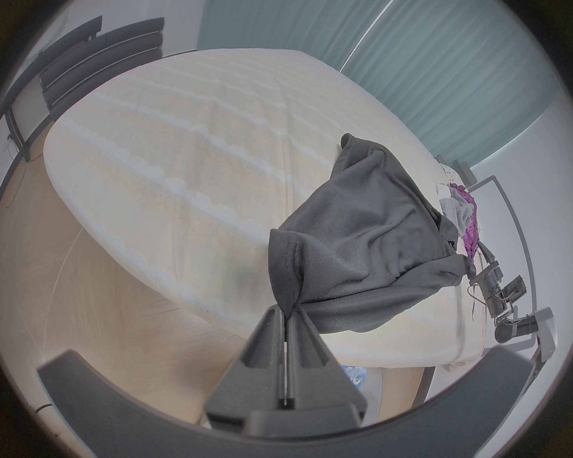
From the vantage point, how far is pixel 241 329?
12.3 cm

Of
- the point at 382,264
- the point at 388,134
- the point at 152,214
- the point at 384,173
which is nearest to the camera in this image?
the point at 152,214

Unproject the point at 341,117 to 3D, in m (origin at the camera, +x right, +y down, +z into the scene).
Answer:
(0.139, -0.281, 0.324)

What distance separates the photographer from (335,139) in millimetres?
261

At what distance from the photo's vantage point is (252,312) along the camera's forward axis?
0.121m

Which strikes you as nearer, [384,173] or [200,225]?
[200,225]

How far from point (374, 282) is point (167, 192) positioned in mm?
237

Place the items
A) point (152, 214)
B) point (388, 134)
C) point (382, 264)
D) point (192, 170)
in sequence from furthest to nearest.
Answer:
point (388, 134) → point (382, 264) → point (192, 170) → point (152, 214)

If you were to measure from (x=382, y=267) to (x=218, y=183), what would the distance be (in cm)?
21.4

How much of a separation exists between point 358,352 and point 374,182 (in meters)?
0.254

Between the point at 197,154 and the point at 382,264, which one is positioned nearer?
the point at 197,154

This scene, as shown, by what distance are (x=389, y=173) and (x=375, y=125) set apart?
302mm

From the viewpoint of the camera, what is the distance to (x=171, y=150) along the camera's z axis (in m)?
0.133

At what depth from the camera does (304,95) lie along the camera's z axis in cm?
30.2

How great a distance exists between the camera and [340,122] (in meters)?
0.307

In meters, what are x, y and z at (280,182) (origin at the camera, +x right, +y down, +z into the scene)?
(-0.007, -0.053, 0.172)

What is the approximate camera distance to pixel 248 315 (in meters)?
0.120

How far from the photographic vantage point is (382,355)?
15.1cm

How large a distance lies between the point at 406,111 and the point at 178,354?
2.186 meters

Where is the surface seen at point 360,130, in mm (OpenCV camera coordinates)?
(196, -260, 340)

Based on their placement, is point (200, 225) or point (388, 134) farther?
point (388, 134)

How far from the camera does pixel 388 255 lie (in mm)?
189

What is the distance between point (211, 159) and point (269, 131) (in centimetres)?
10.1
